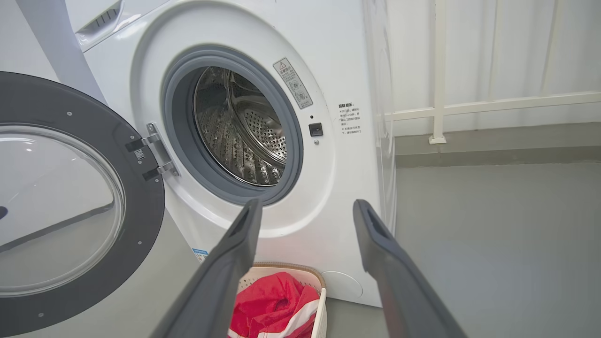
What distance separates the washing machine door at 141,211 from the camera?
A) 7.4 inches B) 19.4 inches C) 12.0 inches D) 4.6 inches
B
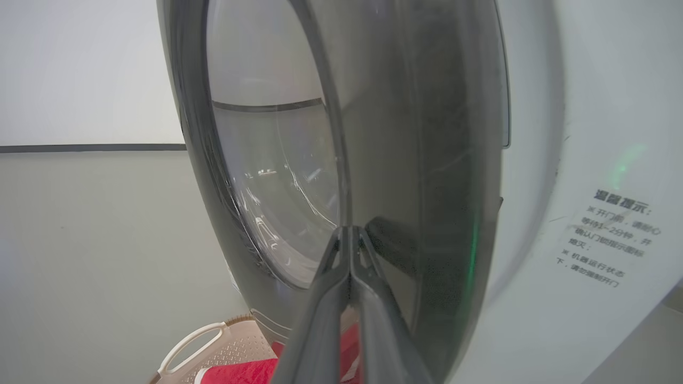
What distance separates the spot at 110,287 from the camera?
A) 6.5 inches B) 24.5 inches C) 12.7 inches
B
